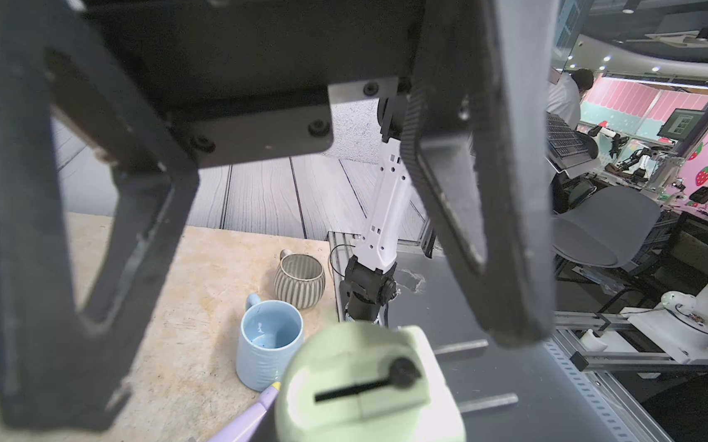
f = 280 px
Am I right that the spot at (x=609, y=374) is closer to the camera than the spot at (x=109, y=251), or not? (Y/N)

N.

Could you estimate how far the spot at (x=198, y=287) is from the camera? Tell me briefly.

Close to 52.6 centimetres.

How far away does the spot at (x=382, y=82) sit from the point where this was shot? Answer in a sentence.

It's 10.2 centimetres away.

Checking: how far is the spot at (x=212, y=149) from my camera right now? Answer in a sentence.

That's 9.9 centimetres.

What is the distance between the camera and the spot at (x=223, y=376)? Tell me briefly.

39.8 centimetres from the camera.

